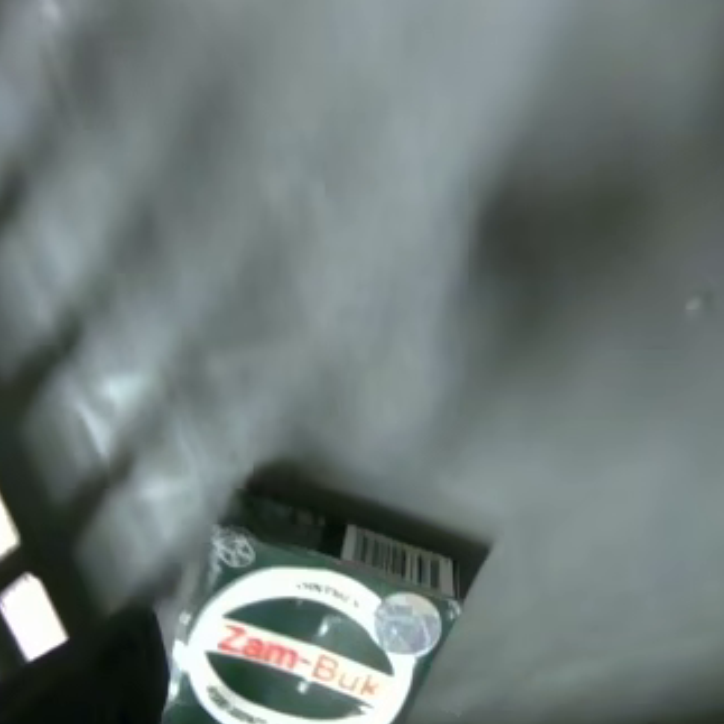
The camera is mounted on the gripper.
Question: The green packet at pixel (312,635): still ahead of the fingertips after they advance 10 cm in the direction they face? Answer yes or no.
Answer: No.

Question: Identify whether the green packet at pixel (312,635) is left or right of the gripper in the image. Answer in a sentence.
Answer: The side of the gripper that the green packet at pixel (312,635) is on is the left.

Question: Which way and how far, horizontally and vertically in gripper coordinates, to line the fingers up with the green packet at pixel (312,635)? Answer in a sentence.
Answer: To line the gripper up with the green packet at pixel (312,635) in its own frame, it should move 3.9 cm left and 6.1 cm down.

